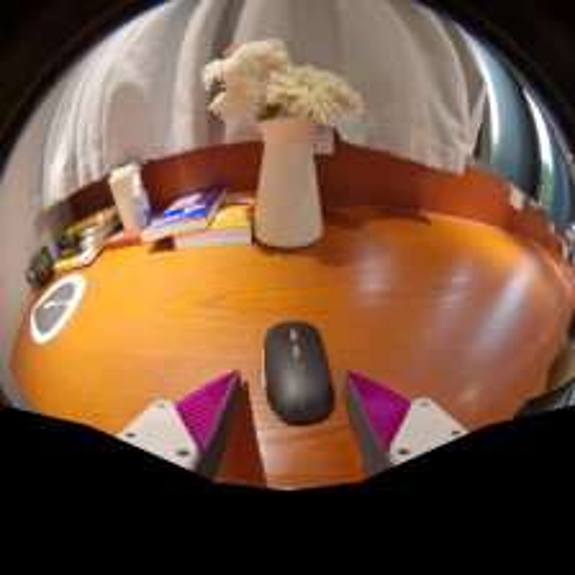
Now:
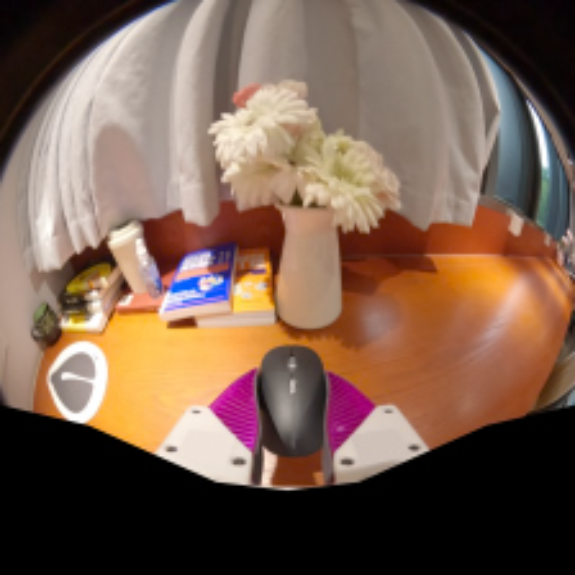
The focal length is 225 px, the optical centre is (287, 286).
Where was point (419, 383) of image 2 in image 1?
[409, 306]
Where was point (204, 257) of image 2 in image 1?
[193, 196]
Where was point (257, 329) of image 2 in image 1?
[233, 248]
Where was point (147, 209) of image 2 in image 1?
[147, 151]
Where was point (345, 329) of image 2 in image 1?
[323, 251]
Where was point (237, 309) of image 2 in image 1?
[214, 227]
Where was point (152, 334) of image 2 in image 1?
[133, 260]
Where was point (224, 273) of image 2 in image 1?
[208, 201]
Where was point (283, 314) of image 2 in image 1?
[259, 233]
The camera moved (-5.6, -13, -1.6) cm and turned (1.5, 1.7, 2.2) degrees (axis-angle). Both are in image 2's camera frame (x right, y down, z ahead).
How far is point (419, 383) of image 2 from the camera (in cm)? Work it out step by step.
Same point in image 1: (409, 306)
Lens distortion: too large to triangulate
Estimated depth ≈ 29.4 cm
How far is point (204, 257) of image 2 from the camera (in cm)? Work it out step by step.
Same point in image 1: (193, 196)
Lens distortion: too large to triangulate
Estimated depth ≈ 49.5 cm
